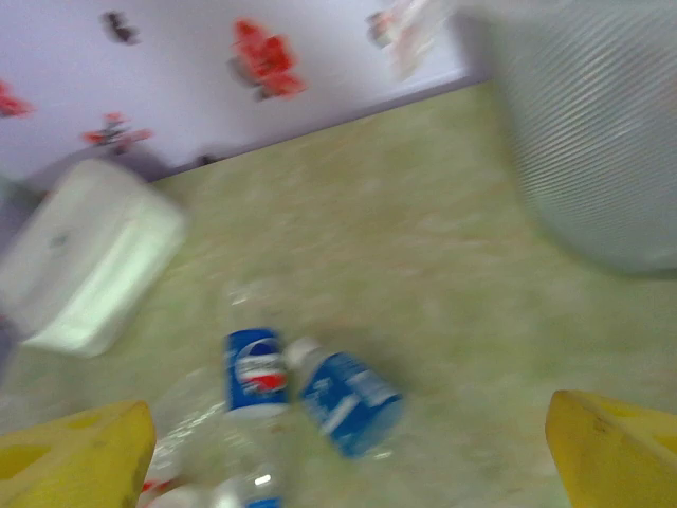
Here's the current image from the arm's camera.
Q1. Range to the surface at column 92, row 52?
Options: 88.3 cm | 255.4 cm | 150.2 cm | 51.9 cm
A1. 51.9 cm

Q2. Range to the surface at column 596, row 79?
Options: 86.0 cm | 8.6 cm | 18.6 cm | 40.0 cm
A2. 18.6 cm

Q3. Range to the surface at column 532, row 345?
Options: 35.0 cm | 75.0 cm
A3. 35.0 cm

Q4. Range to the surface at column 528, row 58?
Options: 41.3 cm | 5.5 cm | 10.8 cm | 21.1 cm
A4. 21.1 cm

